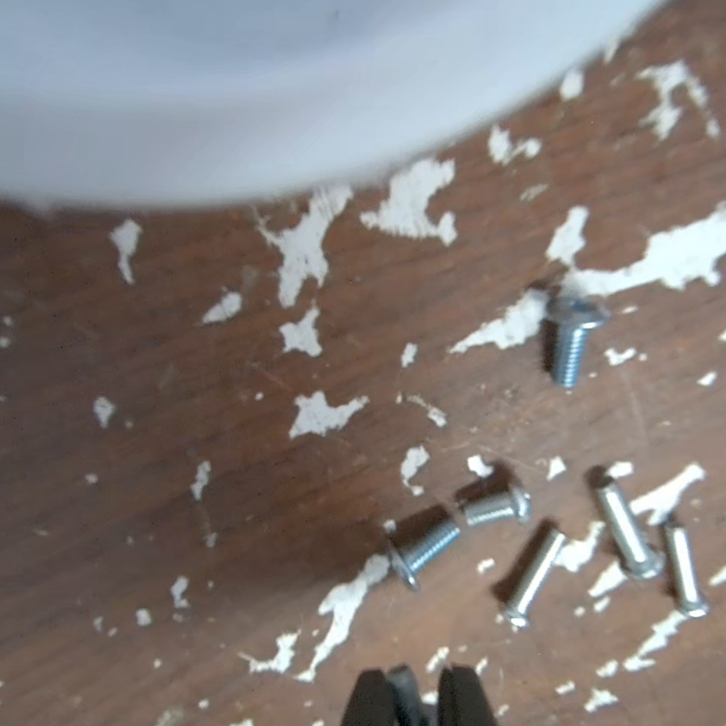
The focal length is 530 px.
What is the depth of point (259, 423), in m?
0.101
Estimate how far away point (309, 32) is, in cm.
8.0
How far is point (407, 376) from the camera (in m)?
0.102
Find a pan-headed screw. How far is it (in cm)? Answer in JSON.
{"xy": [406, 558], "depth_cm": 11.0}
